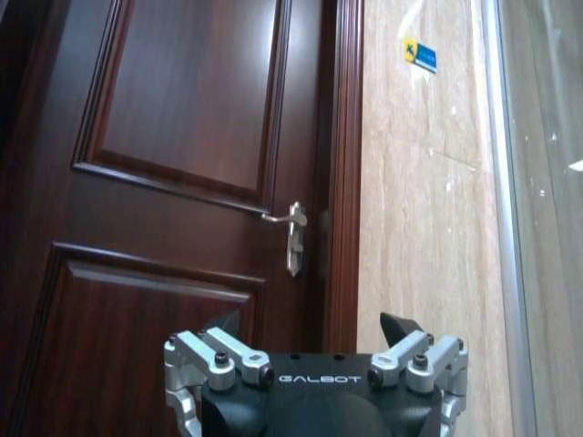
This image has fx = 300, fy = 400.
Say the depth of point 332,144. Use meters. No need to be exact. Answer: 0.76 meters
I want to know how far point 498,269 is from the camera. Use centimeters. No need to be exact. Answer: 88 centimeters
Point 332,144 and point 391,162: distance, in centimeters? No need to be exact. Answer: 17 centimeters
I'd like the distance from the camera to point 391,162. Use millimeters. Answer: 811 millimeters
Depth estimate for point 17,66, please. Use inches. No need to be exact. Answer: 23 inches
